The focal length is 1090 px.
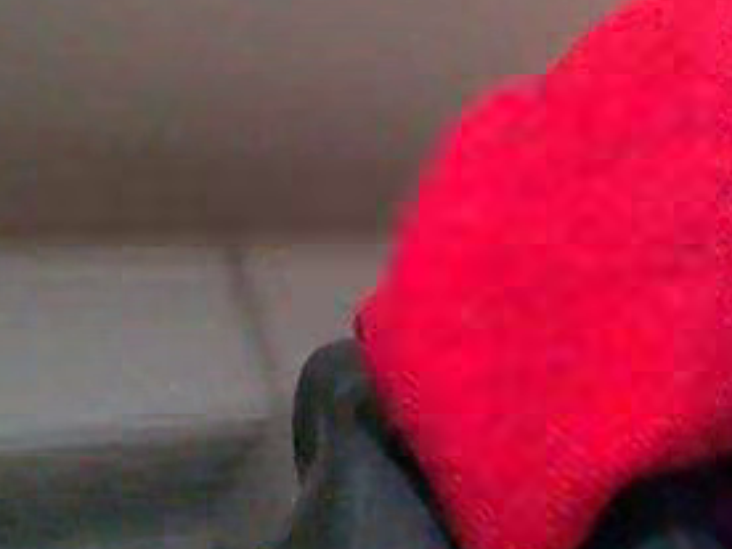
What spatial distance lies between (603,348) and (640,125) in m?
0.016

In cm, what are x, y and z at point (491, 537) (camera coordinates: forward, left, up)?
(6.3, -0.7, -1.5)

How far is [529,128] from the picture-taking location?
0.075 meters

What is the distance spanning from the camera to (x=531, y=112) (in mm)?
76

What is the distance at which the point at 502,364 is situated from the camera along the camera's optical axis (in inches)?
2.64

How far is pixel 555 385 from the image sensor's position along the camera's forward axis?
0.213 ft

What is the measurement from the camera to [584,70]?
76mm

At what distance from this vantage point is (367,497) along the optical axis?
0.065 metres

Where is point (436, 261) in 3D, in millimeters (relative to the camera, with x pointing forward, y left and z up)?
(74, -5, 1)

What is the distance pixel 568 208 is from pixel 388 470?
2.1cm

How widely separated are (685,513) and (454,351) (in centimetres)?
1.7

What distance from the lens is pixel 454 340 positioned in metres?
0.070

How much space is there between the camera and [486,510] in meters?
0.063

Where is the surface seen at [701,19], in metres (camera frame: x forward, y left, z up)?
(0.072, -0.022, 0.017)

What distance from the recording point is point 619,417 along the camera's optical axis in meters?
0.062

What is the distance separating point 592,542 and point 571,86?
0.031 meters
